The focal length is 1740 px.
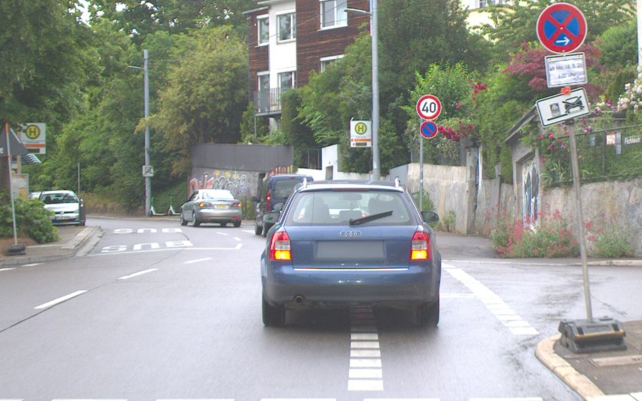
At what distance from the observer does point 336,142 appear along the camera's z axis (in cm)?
7451

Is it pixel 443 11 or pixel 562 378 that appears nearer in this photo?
pixel 562 378

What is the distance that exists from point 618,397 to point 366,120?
49332mm

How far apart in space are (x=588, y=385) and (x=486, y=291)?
913cm

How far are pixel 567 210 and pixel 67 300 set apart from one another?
15208mm

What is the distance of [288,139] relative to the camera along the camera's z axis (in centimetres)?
7439

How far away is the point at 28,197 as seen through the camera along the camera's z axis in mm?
46613

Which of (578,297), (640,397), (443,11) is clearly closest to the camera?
(640,397)

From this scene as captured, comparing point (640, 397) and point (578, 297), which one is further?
point (578, 297)

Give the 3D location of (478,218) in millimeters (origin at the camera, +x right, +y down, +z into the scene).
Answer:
(4352, 497, 47857)

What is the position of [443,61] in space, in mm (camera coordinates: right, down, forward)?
(4244, -4806, 60102)

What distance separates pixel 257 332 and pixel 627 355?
3921 millimetres

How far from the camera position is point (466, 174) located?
50467 millimetres

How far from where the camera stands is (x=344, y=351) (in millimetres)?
14898

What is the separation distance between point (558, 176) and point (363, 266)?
19604 millimetres

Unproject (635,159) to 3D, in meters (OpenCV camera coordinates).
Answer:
(5.88, -0.76, 32.43)

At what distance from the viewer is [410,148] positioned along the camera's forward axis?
60.3 m

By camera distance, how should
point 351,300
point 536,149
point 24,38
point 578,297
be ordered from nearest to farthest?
point 351,300 → point 578,297 → point 536,149 → point 24,38

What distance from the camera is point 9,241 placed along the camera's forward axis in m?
38.9

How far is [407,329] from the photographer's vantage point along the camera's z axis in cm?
1615

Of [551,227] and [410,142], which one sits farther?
[410,142]

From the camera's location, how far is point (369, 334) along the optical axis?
52.6 ft

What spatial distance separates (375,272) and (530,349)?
5.34 ft
